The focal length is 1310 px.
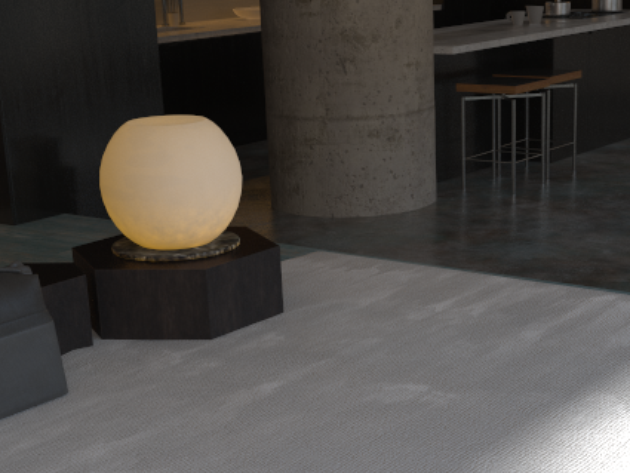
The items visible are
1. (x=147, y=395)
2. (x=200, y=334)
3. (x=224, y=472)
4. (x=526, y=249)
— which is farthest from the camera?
(x=526, y=249)

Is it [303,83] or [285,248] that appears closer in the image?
[285,248]

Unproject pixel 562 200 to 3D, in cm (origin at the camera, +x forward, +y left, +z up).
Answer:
(836, -157, 23)

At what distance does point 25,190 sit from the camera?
20.0 ft

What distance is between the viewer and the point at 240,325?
168 inches

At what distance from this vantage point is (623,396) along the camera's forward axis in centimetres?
346

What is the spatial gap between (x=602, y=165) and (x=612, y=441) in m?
6.61

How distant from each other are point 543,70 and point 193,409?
6326mm

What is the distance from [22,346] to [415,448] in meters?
1.12

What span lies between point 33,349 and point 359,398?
89 centimetres

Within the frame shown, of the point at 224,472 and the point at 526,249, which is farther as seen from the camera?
the point at 526,249

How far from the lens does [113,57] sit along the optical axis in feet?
21.1

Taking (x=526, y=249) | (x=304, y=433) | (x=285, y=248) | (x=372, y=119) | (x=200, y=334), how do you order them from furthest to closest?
(x=372, y=119)
(x=526, y=249)
(x=285, y=248)
(x=200, y=334)
(x=304, y=433)

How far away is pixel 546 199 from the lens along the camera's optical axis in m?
8.42

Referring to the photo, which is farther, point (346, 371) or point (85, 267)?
point (85, 267)

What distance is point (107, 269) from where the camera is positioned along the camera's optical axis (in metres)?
4.16

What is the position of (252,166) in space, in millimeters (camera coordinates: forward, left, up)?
(10109, 469, 521)

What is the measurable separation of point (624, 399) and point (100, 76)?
3.67 meters

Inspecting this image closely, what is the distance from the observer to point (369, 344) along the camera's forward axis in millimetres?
4014

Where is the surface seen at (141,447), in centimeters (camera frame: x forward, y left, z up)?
(328, 43, -53)

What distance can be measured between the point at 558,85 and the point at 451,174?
965 millimetres

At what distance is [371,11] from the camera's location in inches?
311

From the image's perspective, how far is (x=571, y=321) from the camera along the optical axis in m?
4.20
